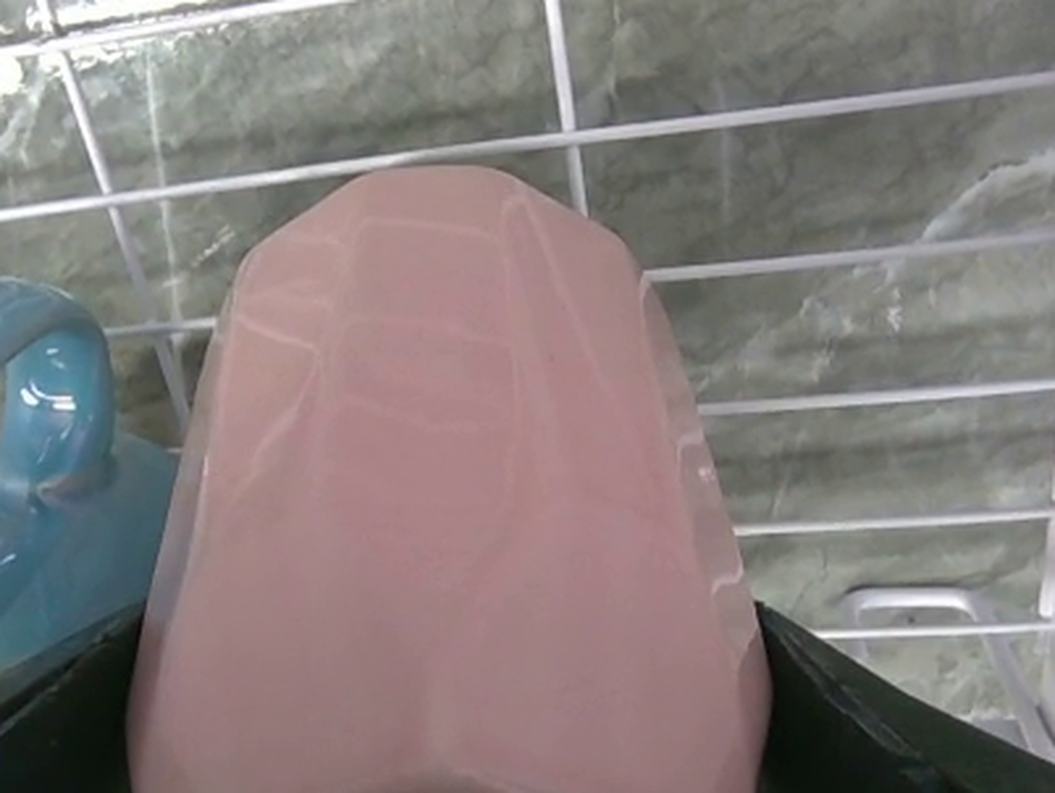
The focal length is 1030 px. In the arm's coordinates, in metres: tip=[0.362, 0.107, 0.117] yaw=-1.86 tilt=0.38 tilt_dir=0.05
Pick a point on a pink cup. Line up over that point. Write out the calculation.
Pink cup: pixel (452, 702)
Going straight down, the gripper lands at: (449, 629)
Gap right in the picture ≈ 0.008 m
Gap up in the picture ≈ 0.022 m (measured in the arm's xy plane; from this camera angle, the point appears below the landing spot)
Picture right, in the arm's axes = (cos(yaw), sin(yaw)) = (cos(-1.86), sin(-1.86)) = (-0.285, -0.958)
Picture up, in the arm's axes = (-sin(yaw), cos(yaw)) = (0.958, -0.285)
Move = gap right × picture right + gap up × picture up = 0.008 × (-0.285, -0.958) + 0.022 × (0.958, -0.285) = (0.019, -0.014) m
Target = tip + move = (0.362, 0.107) + (0.019, -0.014) = (0.381, 0.093) m
Distance to move = √(0.019² + (-0.014)²) = 0.024 m
Lined up before moving (within 0.02 m)? 0.024 ≥ 0.02, so no
